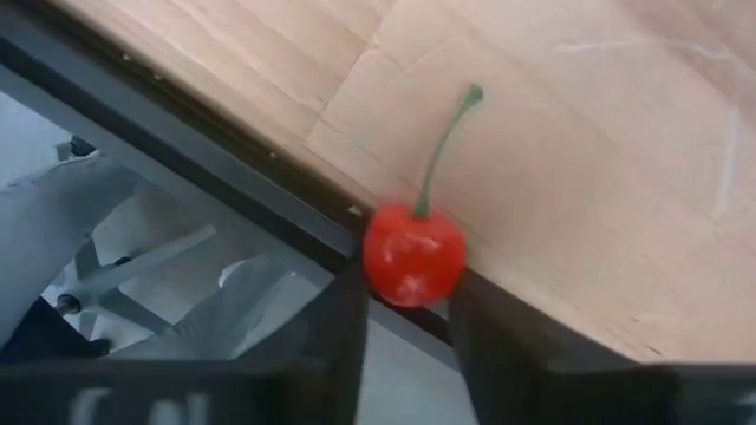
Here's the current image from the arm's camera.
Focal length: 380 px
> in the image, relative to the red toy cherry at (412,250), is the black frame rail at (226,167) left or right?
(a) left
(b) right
a
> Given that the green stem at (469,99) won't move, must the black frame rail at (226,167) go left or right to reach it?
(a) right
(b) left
a
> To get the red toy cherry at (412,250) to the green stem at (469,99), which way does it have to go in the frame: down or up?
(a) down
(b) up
b
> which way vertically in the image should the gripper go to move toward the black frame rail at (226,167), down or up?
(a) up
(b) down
a
